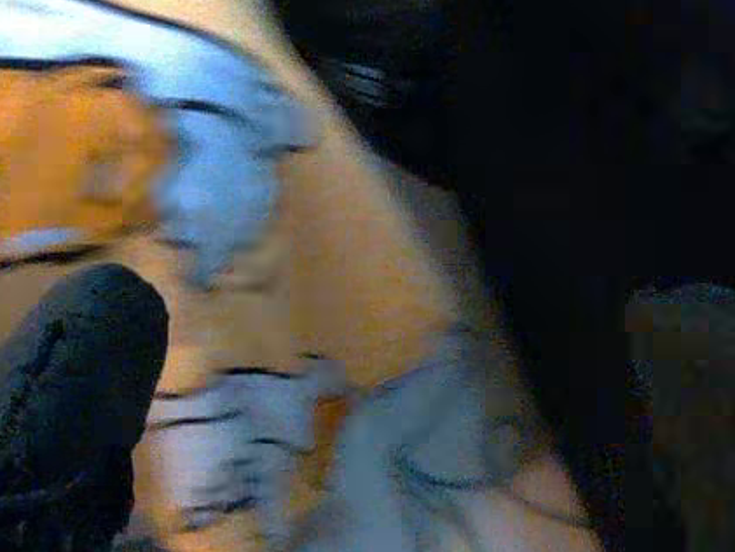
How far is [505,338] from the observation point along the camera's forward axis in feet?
3.034

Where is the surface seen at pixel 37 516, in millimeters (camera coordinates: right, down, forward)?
(-29, 21, 63)

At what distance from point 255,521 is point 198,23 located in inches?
13.76

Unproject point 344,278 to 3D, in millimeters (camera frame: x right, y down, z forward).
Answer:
(-16, 2, 479)

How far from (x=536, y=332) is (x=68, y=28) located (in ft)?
2.112

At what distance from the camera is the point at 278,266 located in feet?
1.440

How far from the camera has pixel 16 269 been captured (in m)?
0.362

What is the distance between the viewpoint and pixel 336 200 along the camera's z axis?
17.30 inches

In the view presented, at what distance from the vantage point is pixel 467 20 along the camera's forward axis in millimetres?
909

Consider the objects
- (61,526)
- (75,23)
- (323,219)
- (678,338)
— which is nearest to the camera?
(61,526)

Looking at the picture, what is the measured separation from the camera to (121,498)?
0.251 ft

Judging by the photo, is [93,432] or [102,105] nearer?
[93,432]

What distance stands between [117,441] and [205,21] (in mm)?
325

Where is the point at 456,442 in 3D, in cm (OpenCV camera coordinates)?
(10.3, 19.5, 84.7)

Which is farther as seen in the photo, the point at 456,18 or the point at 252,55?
the point at 456,18

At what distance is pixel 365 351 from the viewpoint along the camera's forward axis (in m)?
0.538

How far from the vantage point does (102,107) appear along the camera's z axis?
1.131ft

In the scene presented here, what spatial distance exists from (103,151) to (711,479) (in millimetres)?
329

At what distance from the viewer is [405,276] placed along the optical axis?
1.645 feet

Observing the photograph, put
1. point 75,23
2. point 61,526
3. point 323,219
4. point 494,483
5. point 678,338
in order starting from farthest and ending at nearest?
point 494,483, point 323,219, point 75,23, point 678,338, point 61,526

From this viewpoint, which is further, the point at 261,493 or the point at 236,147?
the point at 261,493

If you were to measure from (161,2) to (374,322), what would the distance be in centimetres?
26.3
